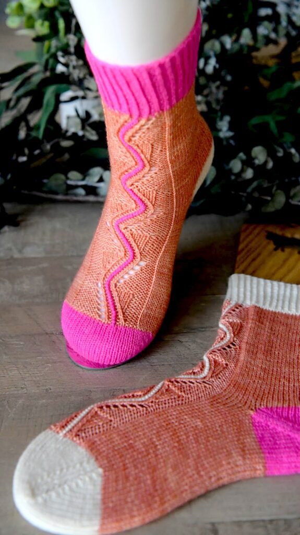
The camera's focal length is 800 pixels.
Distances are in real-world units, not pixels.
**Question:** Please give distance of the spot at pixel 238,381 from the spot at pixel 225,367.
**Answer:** 17mm

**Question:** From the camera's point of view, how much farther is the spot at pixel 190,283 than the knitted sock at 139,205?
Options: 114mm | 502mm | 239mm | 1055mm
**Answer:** 114mm

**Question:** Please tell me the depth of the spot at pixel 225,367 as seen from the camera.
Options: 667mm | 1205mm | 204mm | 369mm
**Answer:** 667mm

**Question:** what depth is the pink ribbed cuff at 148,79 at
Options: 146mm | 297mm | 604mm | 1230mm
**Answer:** 604mm

